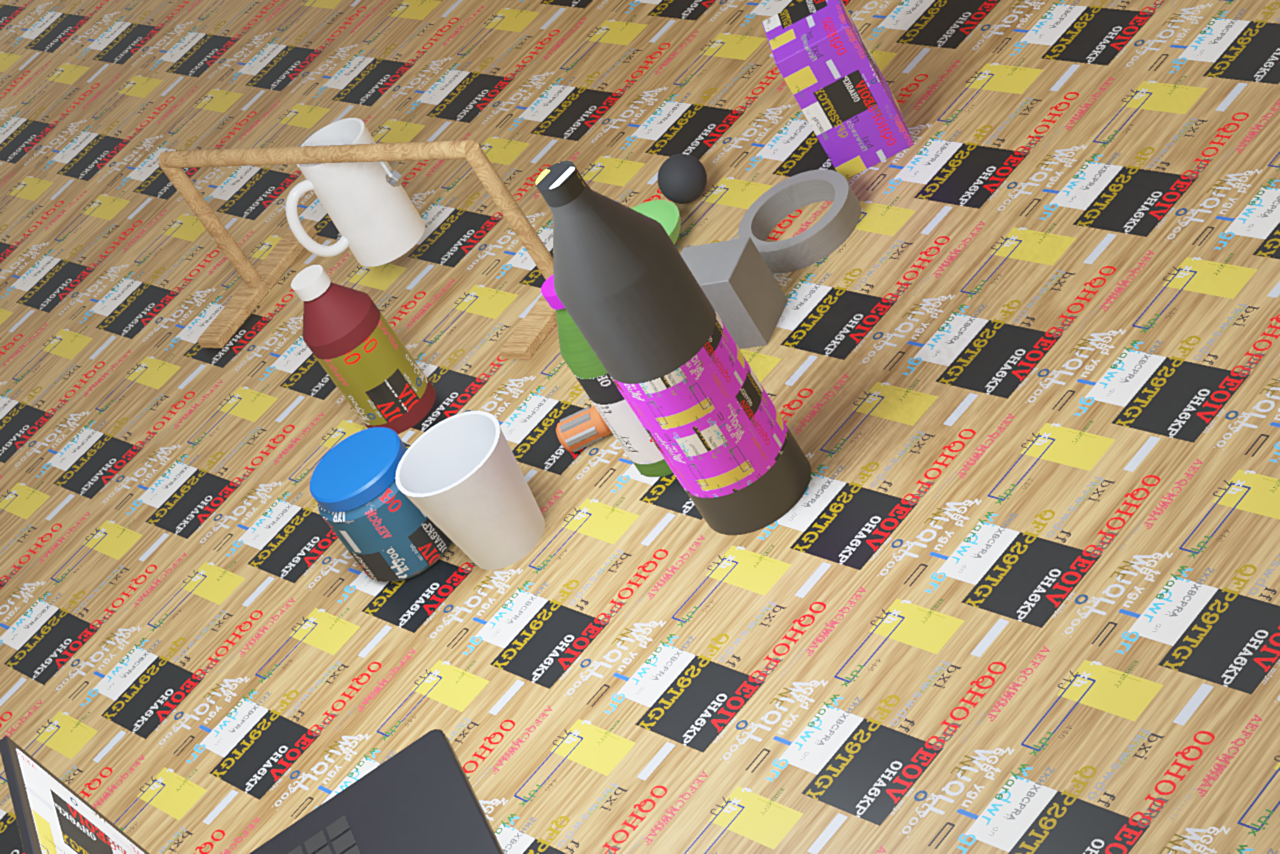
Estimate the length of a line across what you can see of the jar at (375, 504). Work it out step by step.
Physical size ≈ 12.1 cm
Edges: (346, 438), (409, 577)
Size in the image = √((409 − 346)² + (577 − 438)²) = 153 px
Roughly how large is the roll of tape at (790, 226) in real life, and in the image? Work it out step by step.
Physical size ≈ 8.9 cm
Edges: (758, 249), (850, 187)
Size in the image = √((850 − 758)² + (249 − 187)²) = 111 px
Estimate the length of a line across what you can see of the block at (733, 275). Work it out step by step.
Physical size ≈ 8.5 cm
Edges: (713, 243), (771, 336)
Size in the image = √((771 − 713)² + (336 − 243)²) = 110 px
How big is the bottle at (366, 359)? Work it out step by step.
Physical size ≈ 16.2 cm
Edges: (302, 271), (413, 424)
Size in the image = √((413 − 302)² + (424 − 271)²) = 189 px
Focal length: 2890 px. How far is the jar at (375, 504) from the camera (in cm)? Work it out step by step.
Distance from the camera = focal length × physical size ÷ size in the image = 2890 × 12.1 ÷ 153 = 228.6 cm
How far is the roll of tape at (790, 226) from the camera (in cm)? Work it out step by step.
Distance from the camera = focal length × physical size ÷ size in the image = 2890 × 8.9 ÷ 111 = 231.7 cm
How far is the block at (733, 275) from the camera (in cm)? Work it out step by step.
Distance from the camera = focal length × physical size ÷ size in the image = 2890 × 8.5 ÷ 110 = 223.3 cm
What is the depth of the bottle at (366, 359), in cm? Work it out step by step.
Distance from the camera = focal length × physical size ÷ size in the image = 2890 × 16.2 ÷ 189 = 247.7 cm
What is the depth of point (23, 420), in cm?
279.0
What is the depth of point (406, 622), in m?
2.227
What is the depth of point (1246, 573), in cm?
181.9
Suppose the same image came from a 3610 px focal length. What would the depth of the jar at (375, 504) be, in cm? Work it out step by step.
Distance from the camera = focal length × physical size ÷ size in the image = 3610 × 12.1 ÷ 153 = 285.5 cm
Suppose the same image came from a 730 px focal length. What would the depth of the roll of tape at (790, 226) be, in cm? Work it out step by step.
Distance from the camera = focal length × physical size ÷ size in the image = 730 × 8.9 ÷ 111 = 58.5 cm
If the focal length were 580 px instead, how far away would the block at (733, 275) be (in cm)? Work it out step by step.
Distance from the camera = focal length × physical size ÷ size in the image = 580 × 8.5 ÷ 110 = 44.8 cm
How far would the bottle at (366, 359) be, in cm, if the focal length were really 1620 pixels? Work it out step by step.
Distance from the camera = focal length × physical size ÷ size in the image = 1620 × 16.2 ÷ 189 = 138.9 cm
